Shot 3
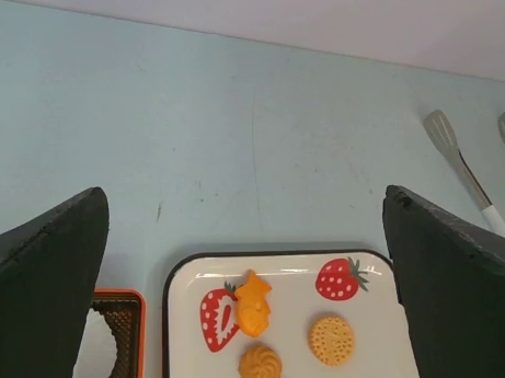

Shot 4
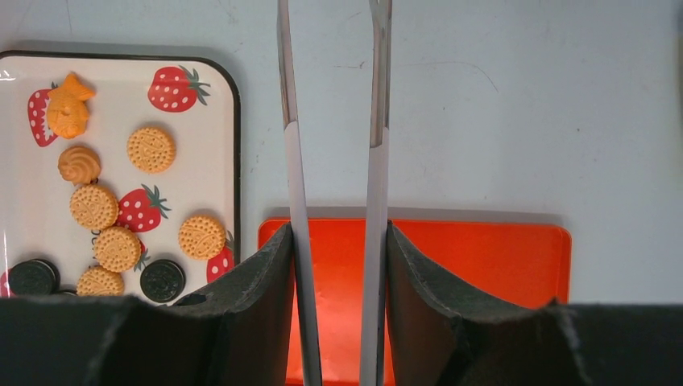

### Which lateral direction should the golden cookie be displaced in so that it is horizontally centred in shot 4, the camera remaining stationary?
right

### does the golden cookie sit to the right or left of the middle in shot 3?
right

